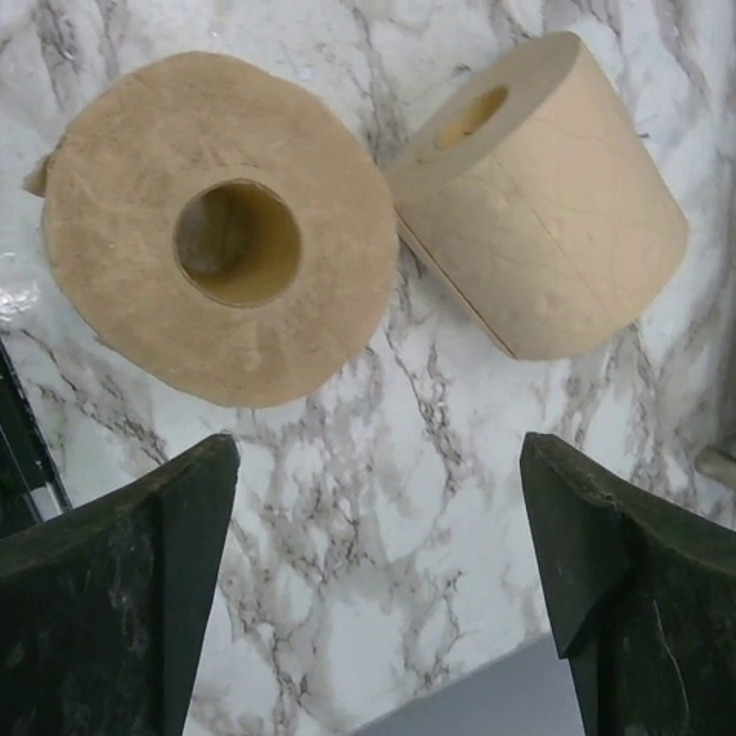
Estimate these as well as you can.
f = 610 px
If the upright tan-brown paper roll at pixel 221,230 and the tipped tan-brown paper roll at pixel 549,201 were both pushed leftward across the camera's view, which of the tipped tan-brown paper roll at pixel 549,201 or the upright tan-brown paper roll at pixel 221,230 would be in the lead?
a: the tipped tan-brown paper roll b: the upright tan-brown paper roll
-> b: the upright tan-brown paper roll
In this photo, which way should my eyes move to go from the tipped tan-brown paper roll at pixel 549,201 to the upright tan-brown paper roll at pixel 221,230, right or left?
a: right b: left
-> b: left
